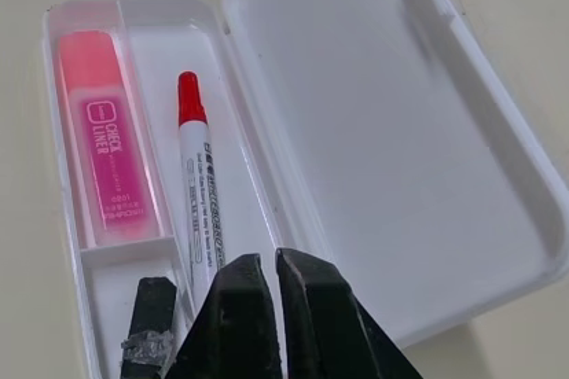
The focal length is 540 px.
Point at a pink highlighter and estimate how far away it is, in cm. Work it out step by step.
Position in the image: (102, 136)
Endpoints: (70, 145), (133, 130)
Size in the image = √((133 - 70)² + (145 - 130)²) = 65 px
Physical size ≈ 2.8 cm
Distance from the camera = focal length × physical size / size in the image = 540 × 2.8 / 65 = 23.3 cm
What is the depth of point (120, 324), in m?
0.200
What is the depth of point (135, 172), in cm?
22.3
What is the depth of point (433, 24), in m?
0.179
